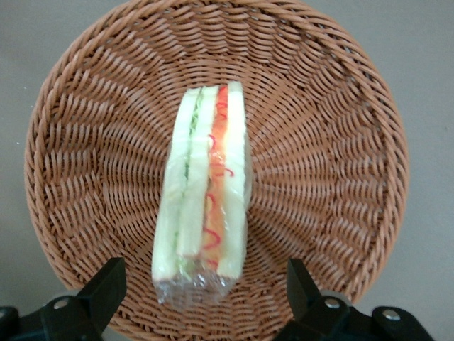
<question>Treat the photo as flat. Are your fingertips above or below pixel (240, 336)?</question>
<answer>Above.</answer>
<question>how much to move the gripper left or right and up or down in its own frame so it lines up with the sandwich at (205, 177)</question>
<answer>Left 0.2 cm, then up 5.0 cm.</answer>
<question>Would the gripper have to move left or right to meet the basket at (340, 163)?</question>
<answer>Right.</answer>
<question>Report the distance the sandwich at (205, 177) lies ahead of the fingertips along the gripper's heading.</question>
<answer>0.8 cm.</answer>
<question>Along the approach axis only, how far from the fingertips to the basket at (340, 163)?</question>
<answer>8.7 cm.</answer>
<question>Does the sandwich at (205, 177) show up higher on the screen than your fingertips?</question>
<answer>Yes.</answer>
